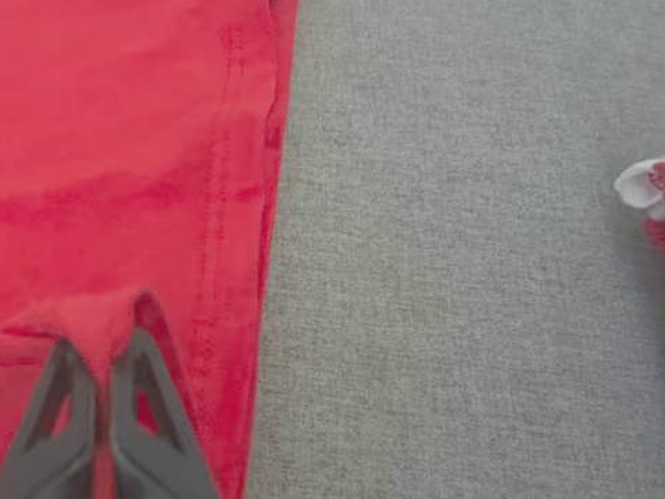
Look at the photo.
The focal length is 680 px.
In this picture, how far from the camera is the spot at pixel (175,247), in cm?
Roughly 19.6cm from the viewpoint.
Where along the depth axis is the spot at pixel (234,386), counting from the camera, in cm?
Depth: 17.5cm.
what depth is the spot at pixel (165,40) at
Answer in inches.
The spot at pixel (165,40) sits about 9.7in away.
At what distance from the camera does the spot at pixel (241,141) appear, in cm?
I'd say 22.0cm.
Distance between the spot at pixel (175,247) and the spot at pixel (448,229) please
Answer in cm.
About 8.5cm, straight-line.
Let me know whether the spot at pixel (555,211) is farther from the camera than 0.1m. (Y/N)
Y
